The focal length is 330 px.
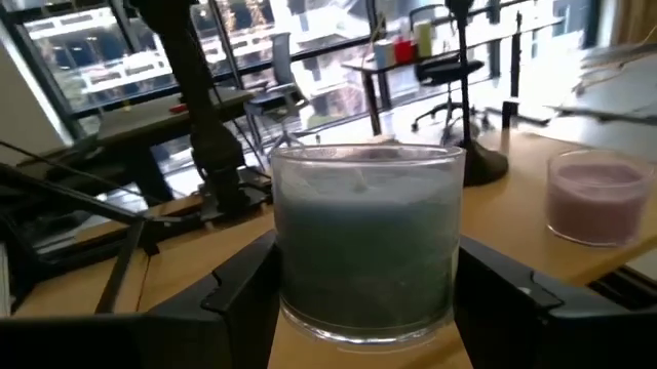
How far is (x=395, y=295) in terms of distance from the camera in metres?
0.072

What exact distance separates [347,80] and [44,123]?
289.0 centimetres

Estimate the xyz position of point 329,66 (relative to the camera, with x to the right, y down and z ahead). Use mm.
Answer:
(-68, -1333, 3718)

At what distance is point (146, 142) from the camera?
92.8 cm

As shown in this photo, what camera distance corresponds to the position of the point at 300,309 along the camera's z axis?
80 millimetres

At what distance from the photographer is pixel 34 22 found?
2784 millimetres

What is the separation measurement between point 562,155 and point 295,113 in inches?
126.17

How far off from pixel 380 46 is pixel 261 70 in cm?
174.3

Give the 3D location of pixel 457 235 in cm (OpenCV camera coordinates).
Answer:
(3.0, 1.2, 8.2)

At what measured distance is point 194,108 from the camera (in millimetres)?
550

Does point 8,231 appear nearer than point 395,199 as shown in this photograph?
No

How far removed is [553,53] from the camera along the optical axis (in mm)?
4354

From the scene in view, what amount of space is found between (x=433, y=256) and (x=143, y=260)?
26.5 cm

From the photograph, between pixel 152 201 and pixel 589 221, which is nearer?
pixel 589 221

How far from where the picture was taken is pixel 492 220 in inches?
9.46

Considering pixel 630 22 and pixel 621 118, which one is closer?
pixel 621 118

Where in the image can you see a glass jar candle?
(364, 238)

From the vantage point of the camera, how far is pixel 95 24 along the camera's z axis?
2.917 m
